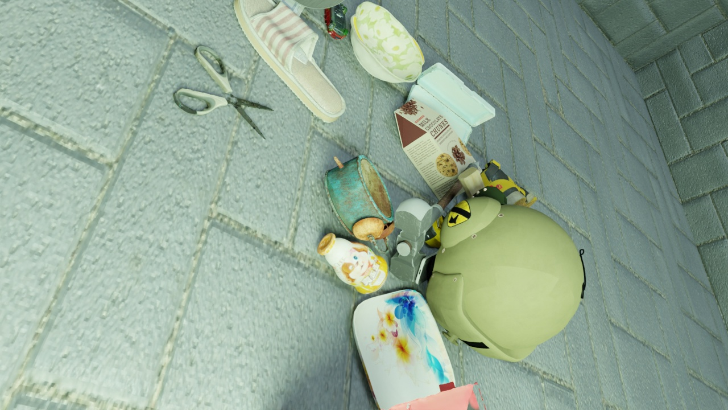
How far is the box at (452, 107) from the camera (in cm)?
114.4
